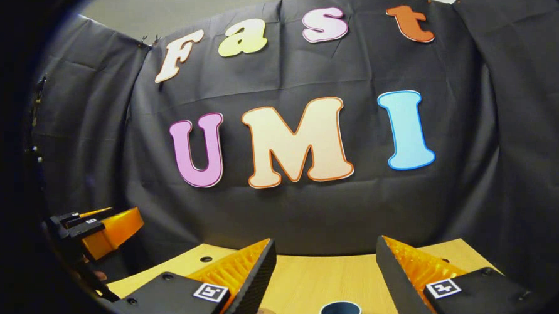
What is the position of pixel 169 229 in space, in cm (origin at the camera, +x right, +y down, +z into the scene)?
(-49.4, 34.5, 72.5)

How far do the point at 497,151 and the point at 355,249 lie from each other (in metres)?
0.723

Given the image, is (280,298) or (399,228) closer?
(280,298)

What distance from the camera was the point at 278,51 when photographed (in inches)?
27.18

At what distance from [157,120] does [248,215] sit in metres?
0.581

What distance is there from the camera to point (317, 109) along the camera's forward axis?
642 mm

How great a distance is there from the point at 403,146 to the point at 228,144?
604mm

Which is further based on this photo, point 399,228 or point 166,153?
point 166,153

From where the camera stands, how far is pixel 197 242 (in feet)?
2.633

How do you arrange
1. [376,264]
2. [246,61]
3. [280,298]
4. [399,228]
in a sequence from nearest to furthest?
[280,298] < [376,264] < [399,228] < [246,61]

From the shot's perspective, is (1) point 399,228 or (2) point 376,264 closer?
(2) point 376,264

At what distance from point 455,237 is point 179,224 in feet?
3.747

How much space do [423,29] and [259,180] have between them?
992 mm

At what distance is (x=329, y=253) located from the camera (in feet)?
2.140

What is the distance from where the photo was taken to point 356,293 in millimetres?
387

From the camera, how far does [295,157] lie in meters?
0.656

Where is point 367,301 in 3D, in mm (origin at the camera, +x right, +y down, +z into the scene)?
(184, 414, 340)

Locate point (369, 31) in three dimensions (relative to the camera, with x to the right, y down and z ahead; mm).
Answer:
(327, -587, 608)

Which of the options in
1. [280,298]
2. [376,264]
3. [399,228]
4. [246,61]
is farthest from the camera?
[246,61]

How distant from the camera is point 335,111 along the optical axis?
0.627 metres

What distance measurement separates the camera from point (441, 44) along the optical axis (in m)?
0.508

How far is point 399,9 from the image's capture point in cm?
56.5

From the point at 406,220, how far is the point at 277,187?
470mm
